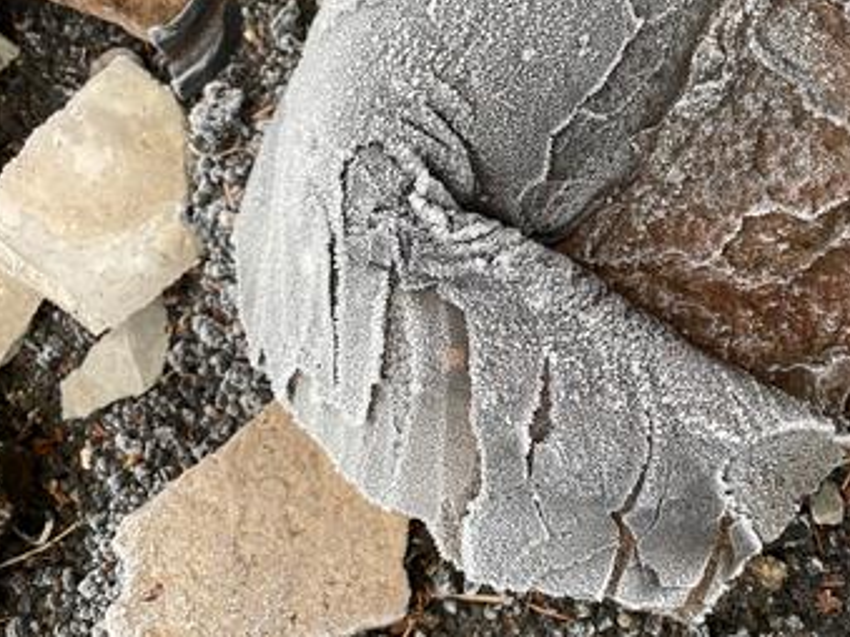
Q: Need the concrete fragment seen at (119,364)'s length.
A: 4.1 cm
